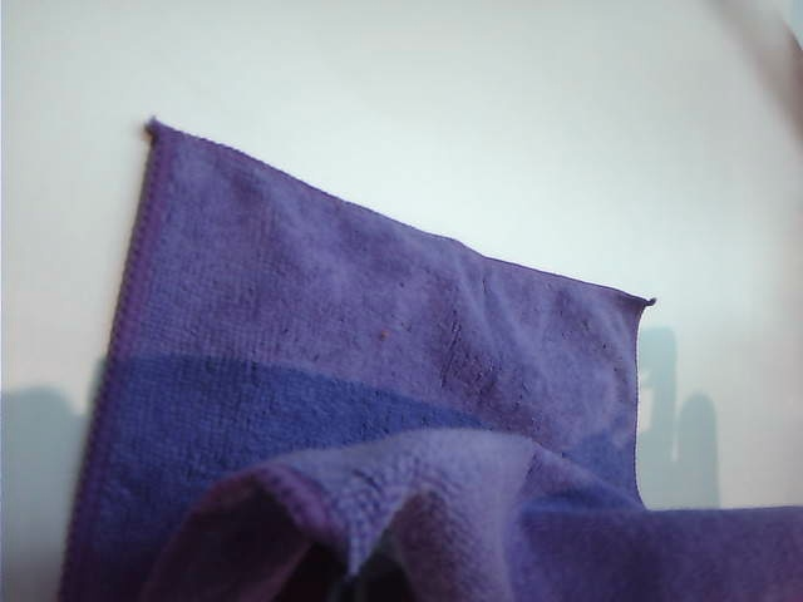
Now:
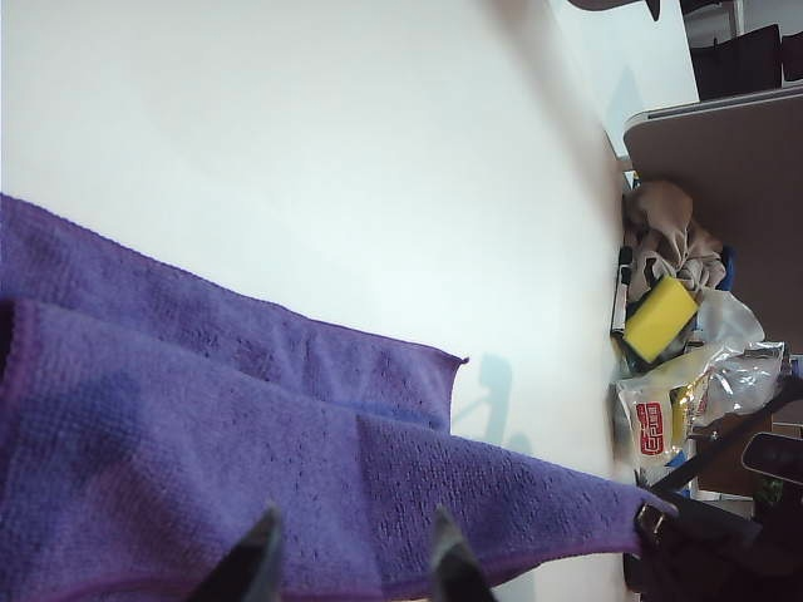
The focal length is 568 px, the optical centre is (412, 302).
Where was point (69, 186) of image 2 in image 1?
[262, 129]
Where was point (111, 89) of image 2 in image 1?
[289, 32]
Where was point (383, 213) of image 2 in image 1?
[551, 145]
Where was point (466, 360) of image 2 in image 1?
[652, 301]
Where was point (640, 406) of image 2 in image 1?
out of view
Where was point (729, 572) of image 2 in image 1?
out of view
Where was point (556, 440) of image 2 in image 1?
[755, 395]
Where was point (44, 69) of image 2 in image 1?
[231, 16]
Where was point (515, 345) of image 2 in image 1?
[702, 288]
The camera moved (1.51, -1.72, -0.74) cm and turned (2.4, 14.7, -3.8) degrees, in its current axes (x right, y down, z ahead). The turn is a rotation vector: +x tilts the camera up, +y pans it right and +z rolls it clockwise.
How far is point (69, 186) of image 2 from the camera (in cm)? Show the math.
In image 1: (262, 129)
Lens distortion: small
Without the rotation = (262, 129) rotated by (-2.4, -14.7, 3.8) degrees = (107, 122)
Shift in y = 122 - 186 = -64 px
Pixels from centre = 122 - 302 = -180 px
Depth = (focal length × move down - pixels from centre × move ahead) / shift = (568 × (-1.72) - (-180) × (-0.74)) / (-64) = (-976.96 - 133.2) / (-64) = -1110.16 / (-64) = 17.3 cm
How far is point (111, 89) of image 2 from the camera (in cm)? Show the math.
In image 1: (289, 32)
Lens distortion: small
Without the rotation = (289, 32) rotated by (-2.4, -14.7, 3.8) degrees = (148, 25)
Shift in y = 25 - 89 = -64 px
Pixels from centre = 25 - 302 = -277 px
Depth = (focal length × move down - pixels from centre × move ahead) / shift = (568 × (-1.72) - (-277) × (-0.74)) / (-64) = (-976.96 - 204.98) / (-64) = -1181.94 / (-64) = 18.5 cm
